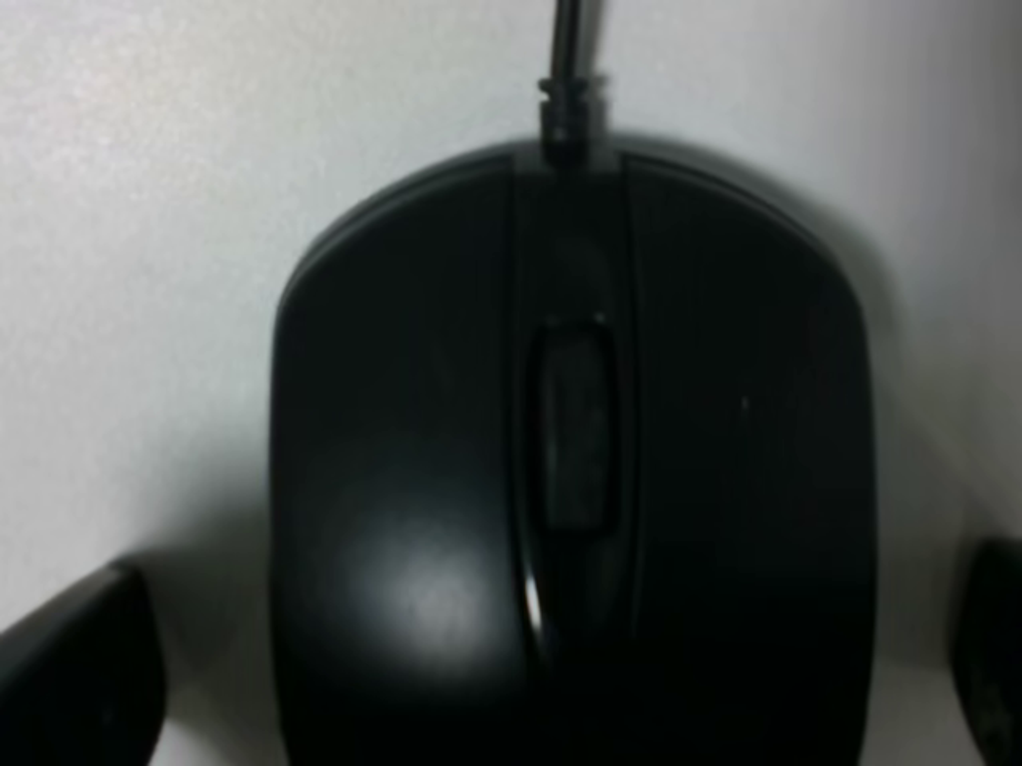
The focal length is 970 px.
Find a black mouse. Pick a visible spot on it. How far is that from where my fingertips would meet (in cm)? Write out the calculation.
Where the fingertips would meet: at (546, 624), depth ~ 12.4 cm
Black mouse: at (572, 418), depth ~ 9.4 cm
Forward = object depth - fingertip depth = 9.4 - 12.4 = -3.0 cm
Right of the fingertips ~ 0.2 cm
Down from the fingertips ~ -2.7 cm
Straight-line distance = sqrt(forward**2 + right**2 + down**2) = sqrt((-3.0)**2 + 0.2**2 + (-2.7)**2) = 4.0 cm
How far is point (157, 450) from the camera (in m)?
0.114
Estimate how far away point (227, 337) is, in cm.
11.1
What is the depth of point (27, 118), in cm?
10.7
